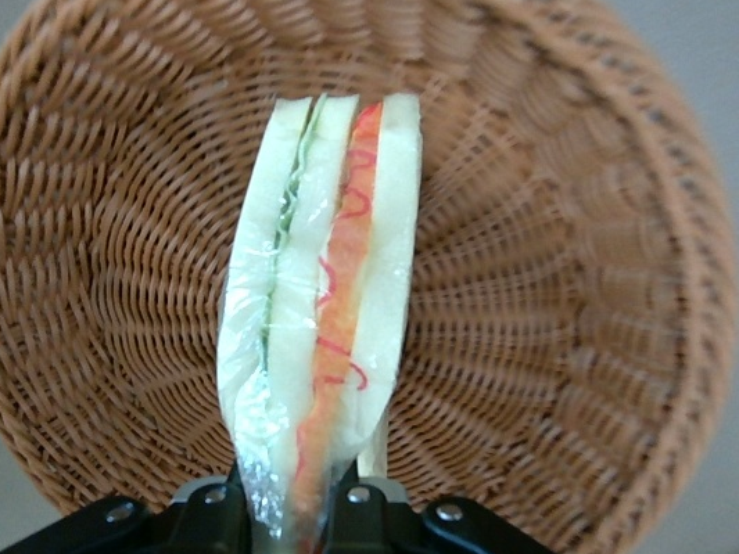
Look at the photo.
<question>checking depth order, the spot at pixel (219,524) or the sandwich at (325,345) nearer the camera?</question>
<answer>The spot at pixel (219,524), I think.</answer>
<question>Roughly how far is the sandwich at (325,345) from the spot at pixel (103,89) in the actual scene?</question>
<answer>About 14.0 centimeters apart.</answer>
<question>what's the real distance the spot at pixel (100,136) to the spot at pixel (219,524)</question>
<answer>Estimated: 17.3 centimeters.</answer>
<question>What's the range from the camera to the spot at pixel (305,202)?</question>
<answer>About 14.5 centimeters from the camera.</answer>
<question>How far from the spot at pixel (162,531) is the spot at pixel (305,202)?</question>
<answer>approx 8.5 centimeters</answer>
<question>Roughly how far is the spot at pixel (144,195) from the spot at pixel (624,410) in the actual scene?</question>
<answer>It comes to 21.3 centimeters.</answer>
